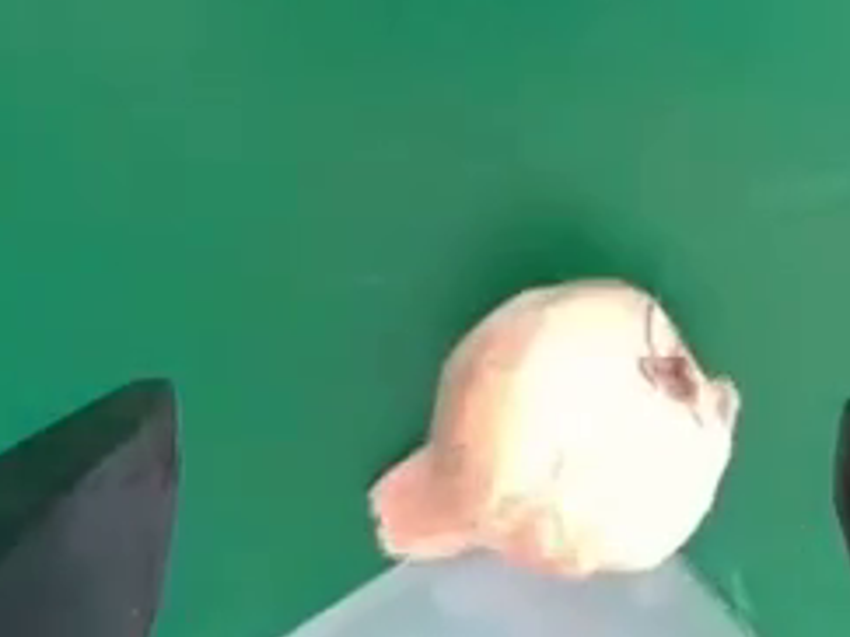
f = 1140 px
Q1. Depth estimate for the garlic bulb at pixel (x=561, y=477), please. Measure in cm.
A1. 16.0 centimetres from the camera.

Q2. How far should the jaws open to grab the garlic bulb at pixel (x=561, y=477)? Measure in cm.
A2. Something like 4.3 centimetres.

